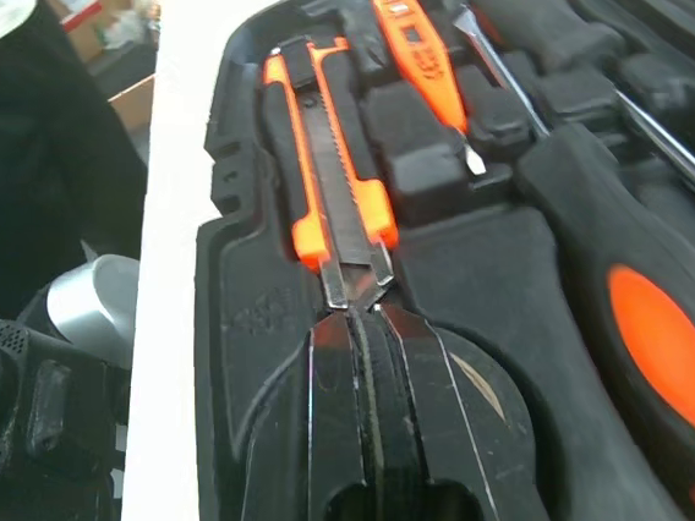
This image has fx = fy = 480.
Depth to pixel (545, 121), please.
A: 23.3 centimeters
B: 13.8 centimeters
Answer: B: 13.8 centimeters
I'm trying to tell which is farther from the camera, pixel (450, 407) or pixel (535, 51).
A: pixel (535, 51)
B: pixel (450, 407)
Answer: A: pixel (535, 51)
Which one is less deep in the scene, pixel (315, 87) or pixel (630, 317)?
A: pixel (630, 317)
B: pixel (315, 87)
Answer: A: pixel (630, 317)
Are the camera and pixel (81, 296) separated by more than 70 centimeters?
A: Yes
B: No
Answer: B: No
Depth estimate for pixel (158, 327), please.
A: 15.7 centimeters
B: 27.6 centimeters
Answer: A: 15.7 centimeters
